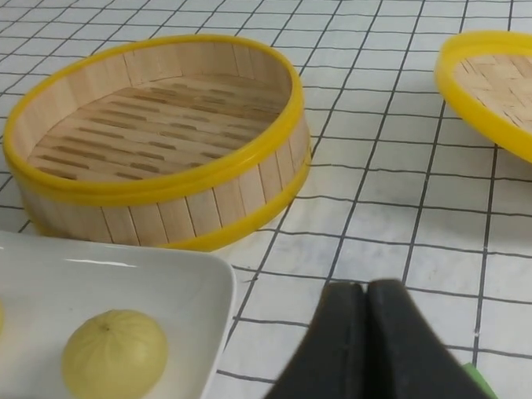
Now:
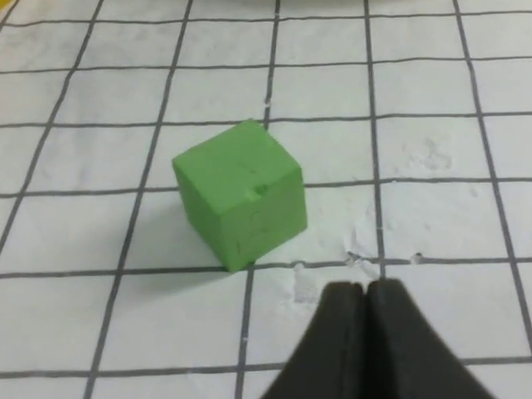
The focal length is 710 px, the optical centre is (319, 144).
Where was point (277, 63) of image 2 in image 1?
[484, 295]
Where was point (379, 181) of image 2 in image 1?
out of view
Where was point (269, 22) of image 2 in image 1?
[479, 254]
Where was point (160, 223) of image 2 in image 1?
out of view
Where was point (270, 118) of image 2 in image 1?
[478, 347]
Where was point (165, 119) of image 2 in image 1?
hidden
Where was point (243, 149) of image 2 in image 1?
hidden
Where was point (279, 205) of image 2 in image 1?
out of view
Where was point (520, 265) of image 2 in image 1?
out of view
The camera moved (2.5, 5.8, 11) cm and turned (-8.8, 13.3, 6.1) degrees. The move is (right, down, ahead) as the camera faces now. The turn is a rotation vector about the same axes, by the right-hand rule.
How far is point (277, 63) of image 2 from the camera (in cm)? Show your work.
Match in image 1: (484, 295)
Lens distortion: small
Corrected for the turn = (484, 295) rotated by (8.8, -13.3, -6.1) degrees = (323, 172)
Shift in y = 172 - 63 = 109 px
Pixels from centre = 172 - 144 = 28 px
Depth = (focal length * move down - pixels from centre * move ahead) / shift = (710 * 5.8 - 28 * 11) / 109 = (4118 - 308) / 109 = 3810 / 109 = 35.0 cm
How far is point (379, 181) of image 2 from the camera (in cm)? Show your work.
Match in image 1: out of view, so can't triangulate
Estimated depth ≈ 28.8 cm
